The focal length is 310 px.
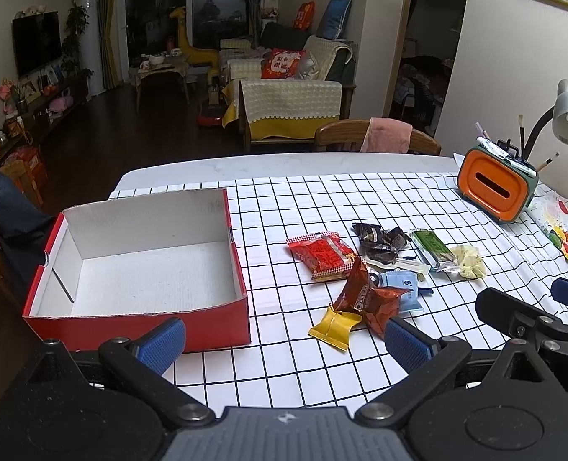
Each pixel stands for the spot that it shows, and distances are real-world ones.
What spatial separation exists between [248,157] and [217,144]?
171.4cm

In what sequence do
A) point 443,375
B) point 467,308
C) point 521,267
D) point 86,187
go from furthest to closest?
1. point 86,187
2. point 521,267
3. point 467,308
4. point 443,375

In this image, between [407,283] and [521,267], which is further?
[521,267]

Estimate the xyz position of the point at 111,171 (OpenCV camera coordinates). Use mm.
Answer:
(-1271, -447, 2039)

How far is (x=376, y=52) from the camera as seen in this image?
1971 mm

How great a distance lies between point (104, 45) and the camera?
3.410 meters

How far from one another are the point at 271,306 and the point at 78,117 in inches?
150.68

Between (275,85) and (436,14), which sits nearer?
(275,85)

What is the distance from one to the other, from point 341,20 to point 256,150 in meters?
1.220

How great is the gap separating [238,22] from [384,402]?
510.5cm

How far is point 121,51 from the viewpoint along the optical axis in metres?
3.693

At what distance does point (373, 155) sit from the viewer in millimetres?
827

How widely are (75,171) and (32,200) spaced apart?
1.460m

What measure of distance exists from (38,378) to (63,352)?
0.012 metres

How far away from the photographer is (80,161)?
7.083 ft

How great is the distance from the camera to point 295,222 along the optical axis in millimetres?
581

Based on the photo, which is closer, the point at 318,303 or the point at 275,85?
the point at 318,303

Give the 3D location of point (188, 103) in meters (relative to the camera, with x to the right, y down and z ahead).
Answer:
(-1.028, -1.390, 3.112)

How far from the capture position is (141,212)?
0.455 metres

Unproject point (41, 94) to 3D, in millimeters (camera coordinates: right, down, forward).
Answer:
(-2680, -1551, 2458)

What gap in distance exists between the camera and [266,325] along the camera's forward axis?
0.411 metres

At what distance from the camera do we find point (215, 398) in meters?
0.326

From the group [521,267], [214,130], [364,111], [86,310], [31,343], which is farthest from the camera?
[214,130]
